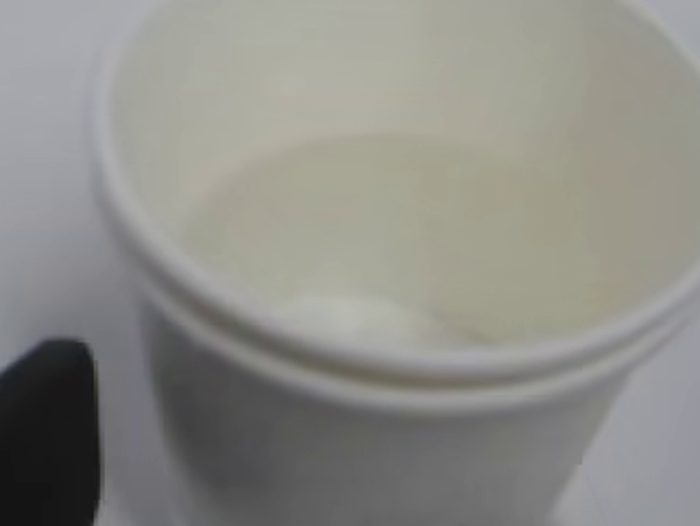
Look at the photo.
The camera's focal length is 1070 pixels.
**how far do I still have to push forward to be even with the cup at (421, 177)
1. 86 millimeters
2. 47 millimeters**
2

